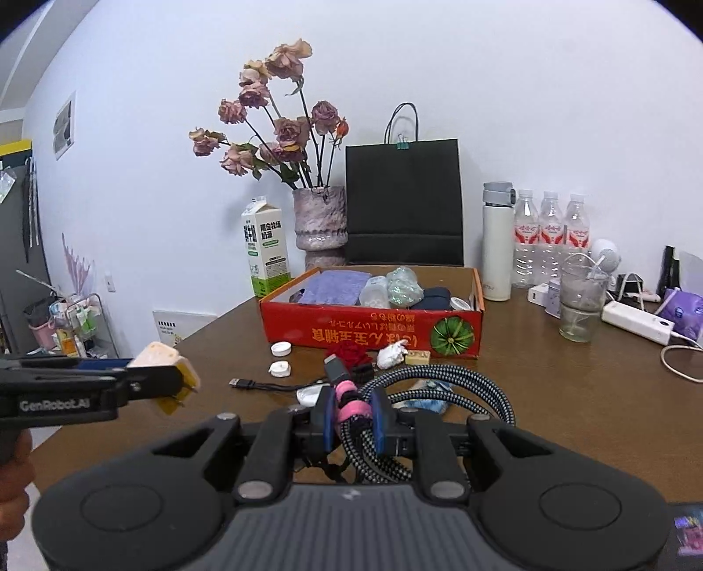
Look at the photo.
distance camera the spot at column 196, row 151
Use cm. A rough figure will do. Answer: around 65 cm
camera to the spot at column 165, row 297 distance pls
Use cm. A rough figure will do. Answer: around 120 cm
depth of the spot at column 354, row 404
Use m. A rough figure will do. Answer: around 0.13 m
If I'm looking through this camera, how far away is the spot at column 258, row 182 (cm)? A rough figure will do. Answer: around 86 cm
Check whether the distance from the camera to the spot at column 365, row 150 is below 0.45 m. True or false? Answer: false
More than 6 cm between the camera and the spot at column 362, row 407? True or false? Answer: true
